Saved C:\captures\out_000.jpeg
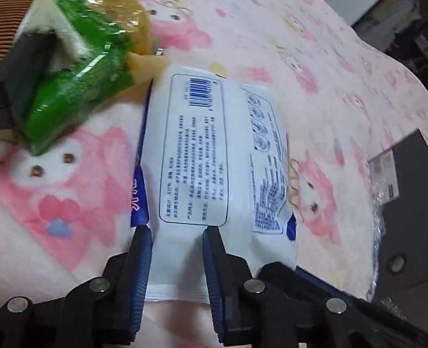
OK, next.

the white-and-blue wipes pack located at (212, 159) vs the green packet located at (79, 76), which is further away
the white-and-blue wipes pack
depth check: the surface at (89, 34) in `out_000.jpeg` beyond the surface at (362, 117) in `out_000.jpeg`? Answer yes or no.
no
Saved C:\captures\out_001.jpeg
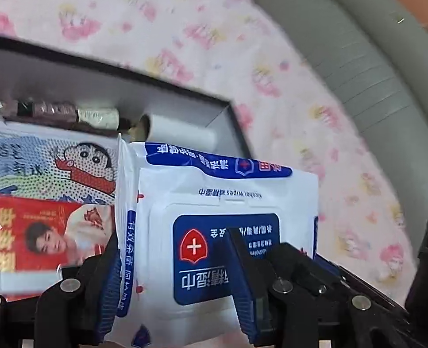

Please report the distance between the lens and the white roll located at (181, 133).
about 327 mm
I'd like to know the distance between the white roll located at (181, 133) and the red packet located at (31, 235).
about 209 mm
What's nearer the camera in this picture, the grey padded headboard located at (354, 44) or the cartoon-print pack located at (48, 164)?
the cartoon-print pack
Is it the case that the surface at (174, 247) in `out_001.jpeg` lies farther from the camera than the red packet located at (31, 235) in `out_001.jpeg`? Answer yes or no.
no
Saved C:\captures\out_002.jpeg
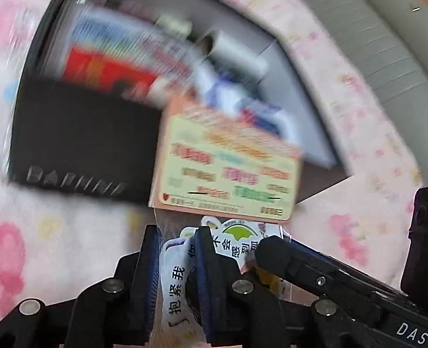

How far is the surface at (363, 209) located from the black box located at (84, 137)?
about 415 mm
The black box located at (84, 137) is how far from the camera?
about 129 mm
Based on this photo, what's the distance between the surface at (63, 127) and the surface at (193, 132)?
about 66 mm
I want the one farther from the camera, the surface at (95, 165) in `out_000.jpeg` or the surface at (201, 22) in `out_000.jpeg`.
the surface at (201, 22) in `out_000.jpeg`
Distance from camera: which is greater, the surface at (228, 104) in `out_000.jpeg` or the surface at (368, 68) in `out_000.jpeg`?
the surface at (368, 68) in `out_000.jpeg`
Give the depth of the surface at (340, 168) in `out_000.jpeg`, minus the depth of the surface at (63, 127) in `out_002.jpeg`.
161 mm
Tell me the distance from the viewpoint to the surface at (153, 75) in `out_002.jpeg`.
about 237 mm
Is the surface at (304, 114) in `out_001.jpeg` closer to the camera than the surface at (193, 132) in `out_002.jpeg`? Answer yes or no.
no
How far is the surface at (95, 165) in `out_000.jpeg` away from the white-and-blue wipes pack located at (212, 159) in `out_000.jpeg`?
about 59 mm
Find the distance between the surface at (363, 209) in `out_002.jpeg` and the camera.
about 392 mm
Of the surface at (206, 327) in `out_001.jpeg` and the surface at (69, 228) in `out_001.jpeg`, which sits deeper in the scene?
the surface at (69, 228) in `out_001.jpeg`
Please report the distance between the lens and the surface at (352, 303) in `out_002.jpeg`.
about 107 mm
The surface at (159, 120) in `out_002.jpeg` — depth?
about 131 mm
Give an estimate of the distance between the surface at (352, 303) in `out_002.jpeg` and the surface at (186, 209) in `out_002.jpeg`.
about 96 mm
